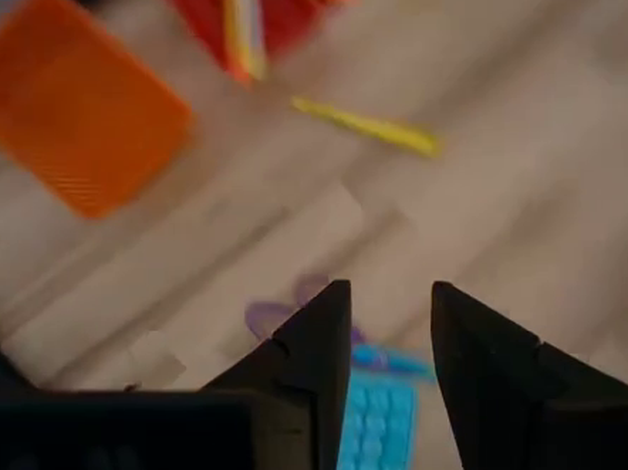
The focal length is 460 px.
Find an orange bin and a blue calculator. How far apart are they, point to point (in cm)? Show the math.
Orange bin: pixel (46, 81), depth ≈ 38.2 cm
Blue calculator: pixel (381, 402), depth ≈ 38.4 cm
Gap across the image ≈ 38.9 cm
Depth gap = 38.4 - 38.2 = 0.2 cm
Distance = √(gap across the image² + depth gap²) = √(38.9² + 0.2²) = 38.9 cm
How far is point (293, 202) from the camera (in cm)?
40.4
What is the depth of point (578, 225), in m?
0.434
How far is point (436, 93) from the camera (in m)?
0.421
